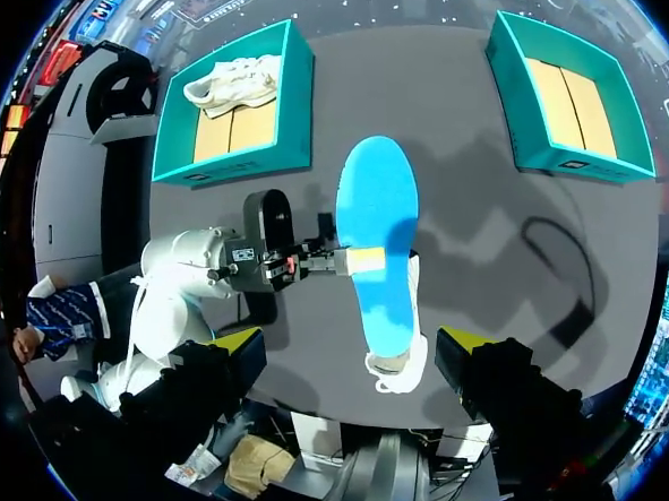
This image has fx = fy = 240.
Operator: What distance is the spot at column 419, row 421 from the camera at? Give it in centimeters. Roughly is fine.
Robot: The spot at column 419, row 421 has a depth from the camera of 45 cm.
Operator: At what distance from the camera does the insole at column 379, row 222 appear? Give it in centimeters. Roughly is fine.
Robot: The estimated depth of the insole at column 379, row 222 from the camera is 24 cm.
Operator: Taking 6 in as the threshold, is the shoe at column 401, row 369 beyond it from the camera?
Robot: yes
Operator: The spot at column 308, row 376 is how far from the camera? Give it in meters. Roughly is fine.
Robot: Measured from the camera, the spot at column 308, row 376 is 0.52 m away.
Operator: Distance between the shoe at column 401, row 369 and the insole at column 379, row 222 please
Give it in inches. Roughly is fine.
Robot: Going straight from the shoe at column 401, row 369 to the insole at column 379, row 222 covers 8 in.
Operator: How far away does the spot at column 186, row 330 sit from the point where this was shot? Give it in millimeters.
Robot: The spot at column 186, row 330 has a depth from the camera of 249 mm.
